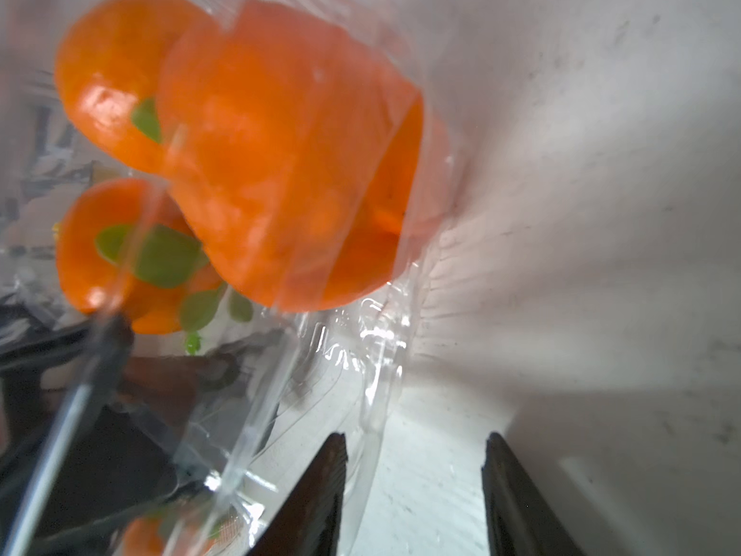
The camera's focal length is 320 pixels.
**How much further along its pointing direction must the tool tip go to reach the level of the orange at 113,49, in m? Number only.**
0.040

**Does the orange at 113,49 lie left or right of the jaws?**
left

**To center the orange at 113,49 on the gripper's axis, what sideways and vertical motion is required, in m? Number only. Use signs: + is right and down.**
[-0.084, -0.098]

